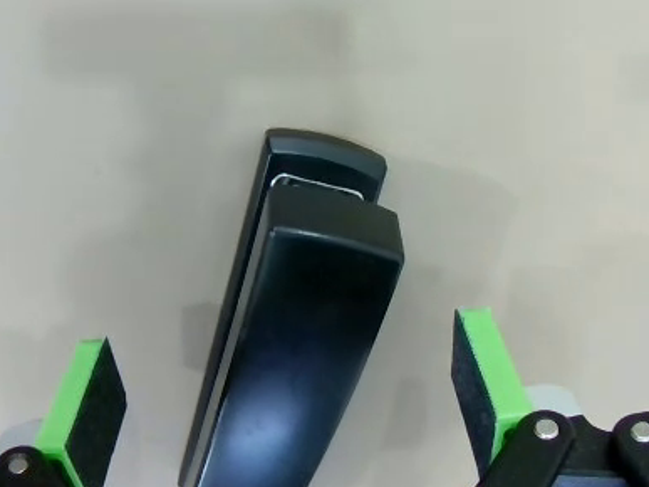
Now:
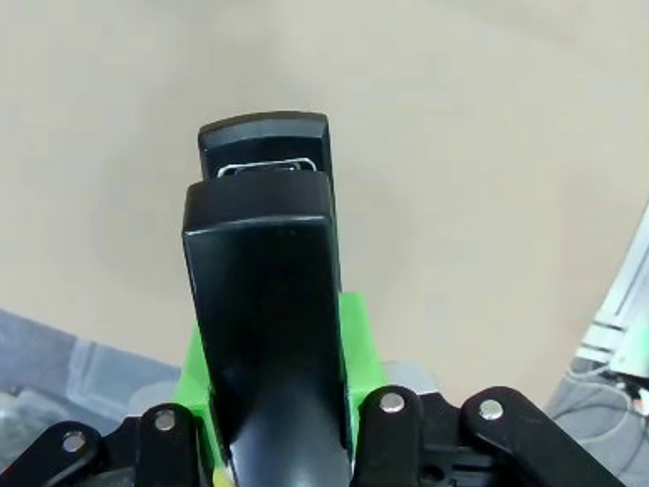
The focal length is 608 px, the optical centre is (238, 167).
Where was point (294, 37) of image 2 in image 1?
out of view
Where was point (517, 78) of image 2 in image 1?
out of view
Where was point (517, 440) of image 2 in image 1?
on the gripper
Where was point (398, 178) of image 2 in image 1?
out of view
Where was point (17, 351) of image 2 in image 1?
hidden
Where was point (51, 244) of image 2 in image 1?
hidden
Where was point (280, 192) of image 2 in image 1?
on the gripper
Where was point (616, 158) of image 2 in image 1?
out of view
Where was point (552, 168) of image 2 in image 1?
out of view
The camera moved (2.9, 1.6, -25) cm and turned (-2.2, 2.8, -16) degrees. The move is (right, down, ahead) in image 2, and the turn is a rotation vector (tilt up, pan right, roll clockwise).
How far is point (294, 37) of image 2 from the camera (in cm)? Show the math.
In image 1: out of view, so can't triangulate
Depth ≈ 39.4 cm
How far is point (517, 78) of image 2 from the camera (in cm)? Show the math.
In image 1: out of view, so can't triangulate
Depth ≈ 39.1 cm
